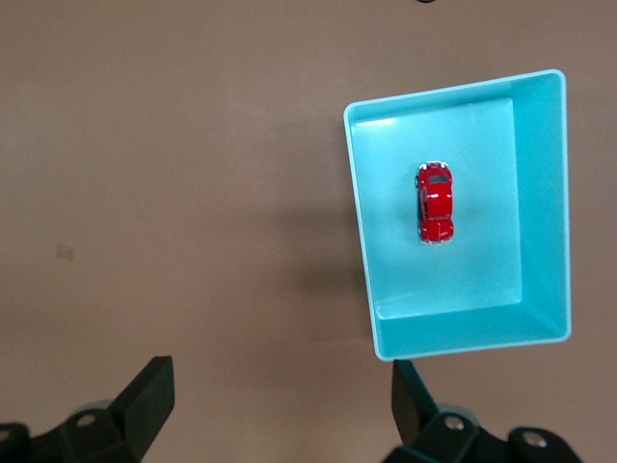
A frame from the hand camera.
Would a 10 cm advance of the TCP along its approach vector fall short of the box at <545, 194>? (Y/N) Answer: Y
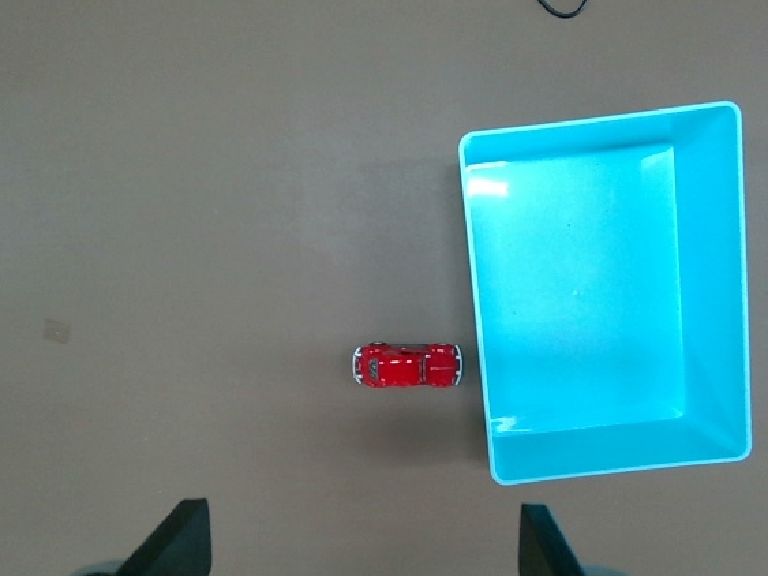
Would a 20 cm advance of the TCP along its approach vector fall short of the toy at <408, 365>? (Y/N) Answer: Y
